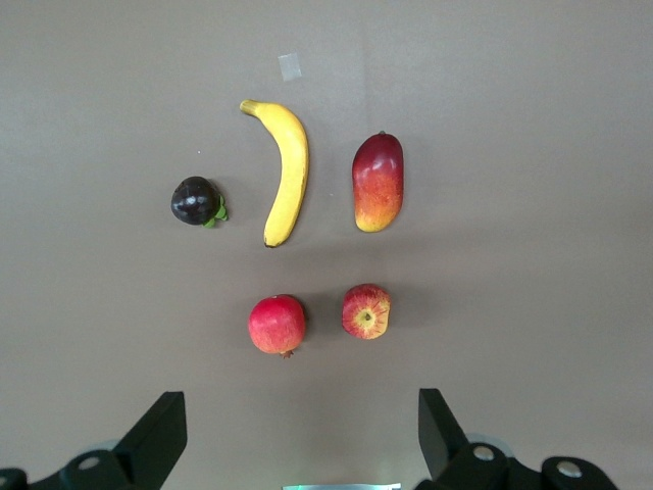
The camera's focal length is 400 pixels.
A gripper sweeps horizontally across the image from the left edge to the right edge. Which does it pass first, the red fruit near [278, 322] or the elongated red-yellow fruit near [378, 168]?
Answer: The red fruit
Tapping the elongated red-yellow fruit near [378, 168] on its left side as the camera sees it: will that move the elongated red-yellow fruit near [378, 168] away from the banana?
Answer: Yes
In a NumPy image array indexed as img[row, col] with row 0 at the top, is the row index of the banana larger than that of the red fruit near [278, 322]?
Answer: No
